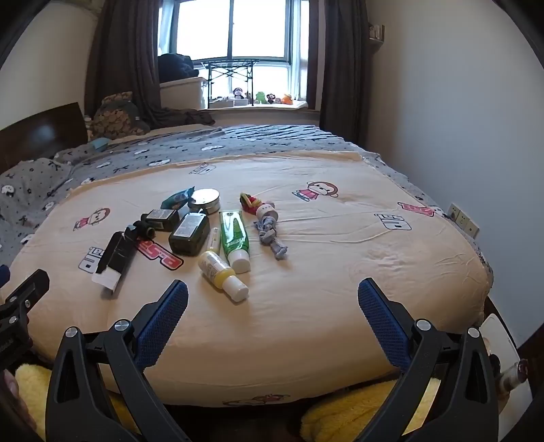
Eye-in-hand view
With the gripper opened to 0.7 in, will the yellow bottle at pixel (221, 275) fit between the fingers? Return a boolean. False
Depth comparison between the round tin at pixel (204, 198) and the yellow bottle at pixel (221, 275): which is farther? round tin
